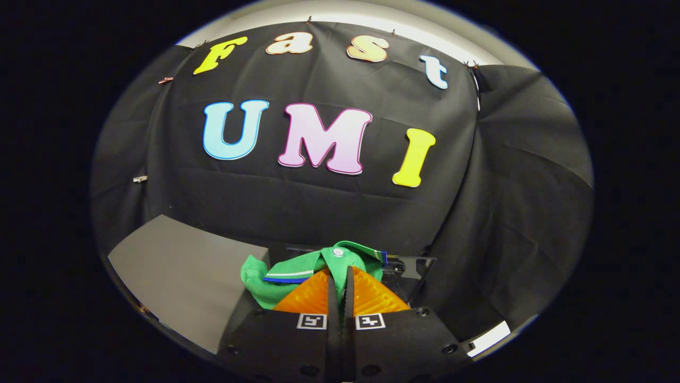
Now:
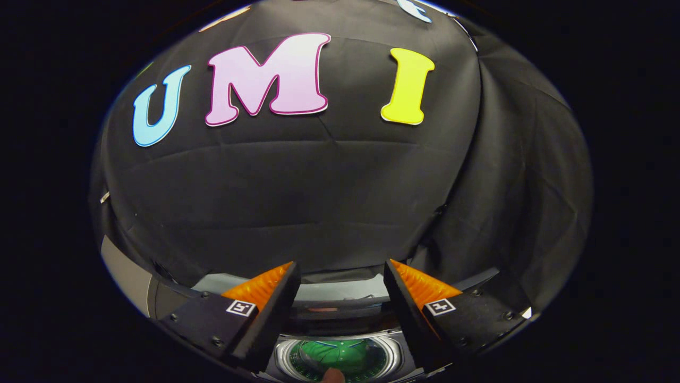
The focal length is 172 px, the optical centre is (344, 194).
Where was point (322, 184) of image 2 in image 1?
[348, 220]
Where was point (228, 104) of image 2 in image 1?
[298, 153]
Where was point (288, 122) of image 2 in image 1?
[336, 177]
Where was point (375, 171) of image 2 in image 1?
[384, 215]
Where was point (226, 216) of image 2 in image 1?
[268, 231]
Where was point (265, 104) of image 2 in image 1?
[324, 161]
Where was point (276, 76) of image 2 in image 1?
[334, 143]
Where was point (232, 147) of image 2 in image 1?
[293, 184]
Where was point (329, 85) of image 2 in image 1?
[364, 156]
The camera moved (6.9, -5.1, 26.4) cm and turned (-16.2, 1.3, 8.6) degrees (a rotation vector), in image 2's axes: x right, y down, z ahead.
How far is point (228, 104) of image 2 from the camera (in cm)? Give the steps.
Same point in image 1: (298, 153)
Lens distortion: too large to triangulate
Estimated depth ~ 31.6 cm
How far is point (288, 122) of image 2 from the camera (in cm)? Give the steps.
Same point in image 1: (336, 177)
Lens distortion: too large to triangulate
Estimated depth ~ 39.0 cm
